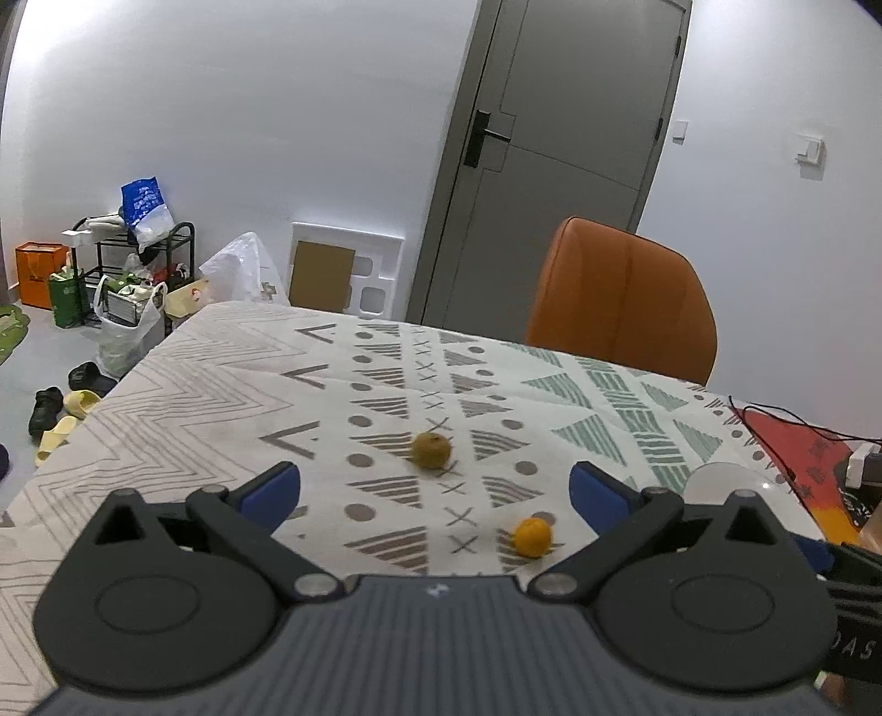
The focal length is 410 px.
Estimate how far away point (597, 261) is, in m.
0.698
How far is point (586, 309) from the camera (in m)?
0.704
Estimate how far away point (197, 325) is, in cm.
37.4
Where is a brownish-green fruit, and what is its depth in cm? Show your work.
Position in the image: (430, 448)
Edge pixels: (410, 450), (451, 450)
Span in the image = 451 − 410 = 41 px
Physical span ≈ 2.8 cm
Depth = focal length × physical span ÷ span in the image = 410 × 2.8 ÷ 41 = 28.0 cm
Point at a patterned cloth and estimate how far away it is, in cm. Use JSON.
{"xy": [249, 386], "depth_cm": 31.4}
